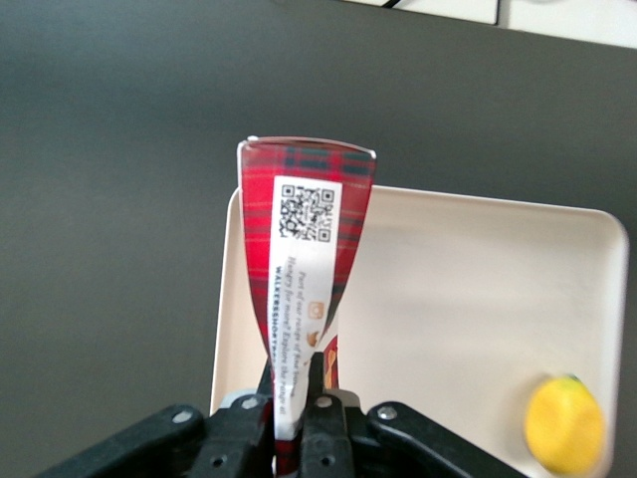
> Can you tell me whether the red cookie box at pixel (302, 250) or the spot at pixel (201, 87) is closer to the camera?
The red cookie box at pixel (302, 250)
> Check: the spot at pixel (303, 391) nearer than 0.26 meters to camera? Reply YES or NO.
YES
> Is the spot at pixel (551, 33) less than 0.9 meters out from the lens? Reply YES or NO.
YES
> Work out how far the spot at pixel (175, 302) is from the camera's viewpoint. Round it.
0.34 meters
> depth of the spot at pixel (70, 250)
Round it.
0.33 meters
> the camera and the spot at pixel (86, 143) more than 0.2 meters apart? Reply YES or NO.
YES
